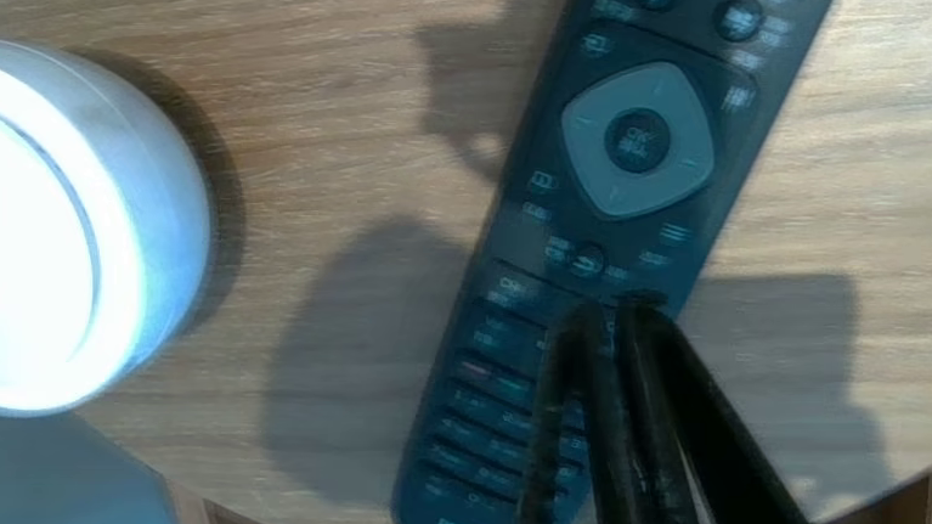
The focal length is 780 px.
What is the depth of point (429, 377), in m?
0.203
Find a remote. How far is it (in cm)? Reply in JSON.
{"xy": [631, 137], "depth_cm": 16.8}
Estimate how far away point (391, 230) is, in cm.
21.2
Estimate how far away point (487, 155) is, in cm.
19.8
